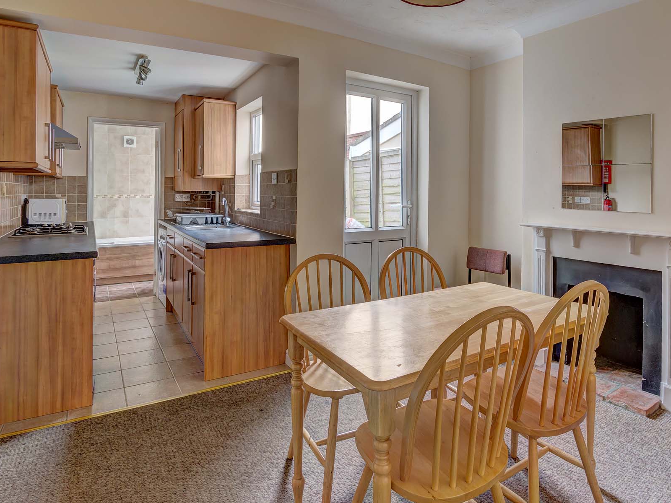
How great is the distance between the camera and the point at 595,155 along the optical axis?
2.77 metres

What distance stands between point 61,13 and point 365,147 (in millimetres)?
2225

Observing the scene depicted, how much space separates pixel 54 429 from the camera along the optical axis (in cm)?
230

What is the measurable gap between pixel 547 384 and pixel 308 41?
2653 millimetres

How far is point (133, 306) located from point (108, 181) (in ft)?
9.52

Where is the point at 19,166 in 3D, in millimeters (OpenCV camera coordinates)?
(-1884, -507, 2576)

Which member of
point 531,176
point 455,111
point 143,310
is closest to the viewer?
point 531,176

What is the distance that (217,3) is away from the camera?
2683 mm

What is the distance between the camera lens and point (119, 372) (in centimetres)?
303

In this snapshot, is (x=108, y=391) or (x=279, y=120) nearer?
(x=108, y=391)

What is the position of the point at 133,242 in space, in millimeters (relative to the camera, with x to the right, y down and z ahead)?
(-2964, -132, 6308)

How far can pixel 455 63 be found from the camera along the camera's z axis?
12.4ft

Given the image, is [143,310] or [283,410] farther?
[143,310]

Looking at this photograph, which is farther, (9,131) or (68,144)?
(68,144)

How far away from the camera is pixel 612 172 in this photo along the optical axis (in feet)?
8.84

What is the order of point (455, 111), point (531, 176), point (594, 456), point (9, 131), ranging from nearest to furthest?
1. point (594, 456)
2. point (9, 131)
3. point (531, 176)
4. point (455, 111)

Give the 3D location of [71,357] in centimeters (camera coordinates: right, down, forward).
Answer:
(-151, 61, 246)

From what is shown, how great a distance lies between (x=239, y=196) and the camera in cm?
466

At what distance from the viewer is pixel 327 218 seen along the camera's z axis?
10.4 feet

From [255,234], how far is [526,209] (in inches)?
83.7

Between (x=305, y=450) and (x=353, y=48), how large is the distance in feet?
9.07

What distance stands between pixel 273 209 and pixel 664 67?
2766 millimetres

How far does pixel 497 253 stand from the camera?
3556 mm
